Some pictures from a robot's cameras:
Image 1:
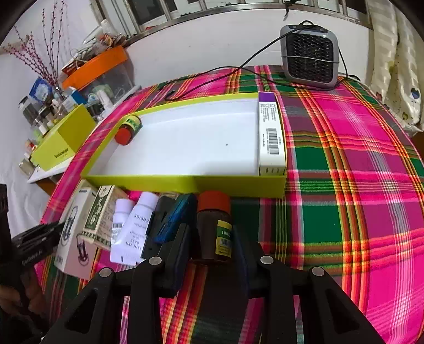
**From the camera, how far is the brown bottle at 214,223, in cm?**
10

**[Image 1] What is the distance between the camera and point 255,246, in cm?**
9

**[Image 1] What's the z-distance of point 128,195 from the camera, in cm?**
20

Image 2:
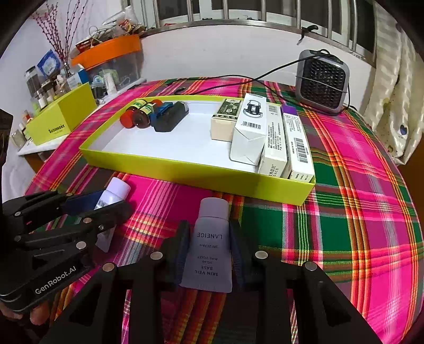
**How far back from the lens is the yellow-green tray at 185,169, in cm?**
14

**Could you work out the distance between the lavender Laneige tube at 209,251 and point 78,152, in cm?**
29

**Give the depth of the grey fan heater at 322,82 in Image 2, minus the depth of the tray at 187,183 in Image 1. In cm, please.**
7

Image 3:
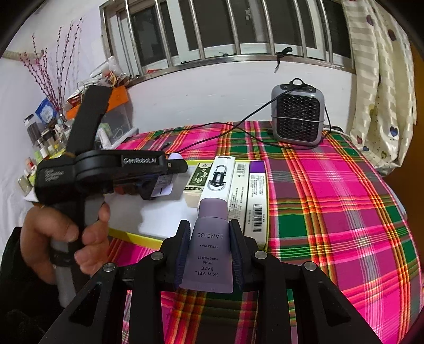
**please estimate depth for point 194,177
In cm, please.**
23

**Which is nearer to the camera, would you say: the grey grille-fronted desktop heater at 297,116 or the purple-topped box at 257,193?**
purple-topped box

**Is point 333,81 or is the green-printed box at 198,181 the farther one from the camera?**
point 333,81

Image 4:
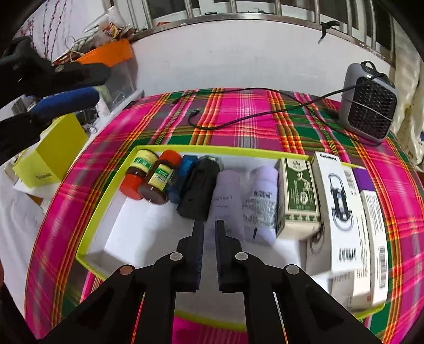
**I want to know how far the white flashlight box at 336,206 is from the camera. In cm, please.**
9

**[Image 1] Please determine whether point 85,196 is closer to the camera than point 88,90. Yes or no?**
yes

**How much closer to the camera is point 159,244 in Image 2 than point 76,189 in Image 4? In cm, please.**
9

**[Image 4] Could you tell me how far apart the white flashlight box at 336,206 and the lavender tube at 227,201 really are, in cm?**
9

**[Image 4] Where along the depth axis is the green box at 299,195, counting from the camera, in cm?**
12

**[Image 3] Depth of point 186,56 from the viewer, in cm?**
56

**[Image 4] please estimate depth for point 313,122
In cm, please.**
24

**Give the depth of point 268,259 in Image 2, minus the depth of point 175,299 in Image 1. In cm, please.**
-3

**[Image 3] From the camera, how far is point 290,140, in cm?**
32

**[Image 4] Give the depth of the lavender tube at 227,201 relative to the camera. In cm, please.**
14

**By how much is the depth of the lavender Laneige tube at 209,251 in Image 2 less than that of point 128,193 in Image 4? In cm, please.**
6

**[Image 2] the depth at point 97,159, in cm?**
17

